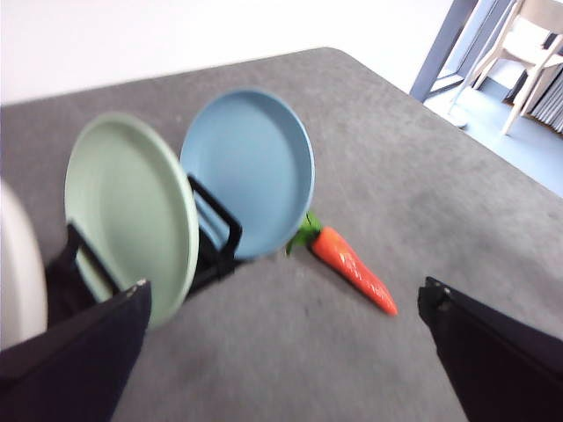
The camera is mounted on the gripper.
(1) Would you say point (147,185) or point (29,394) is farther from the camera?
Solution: Point (147,185).
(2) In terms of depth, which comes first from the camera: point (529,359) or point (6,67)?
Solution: Point (529,359).
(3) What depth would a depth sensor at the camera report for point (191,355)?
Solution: 42.1 cm.
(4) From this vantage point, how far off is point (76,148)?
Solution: 42.1 cm.
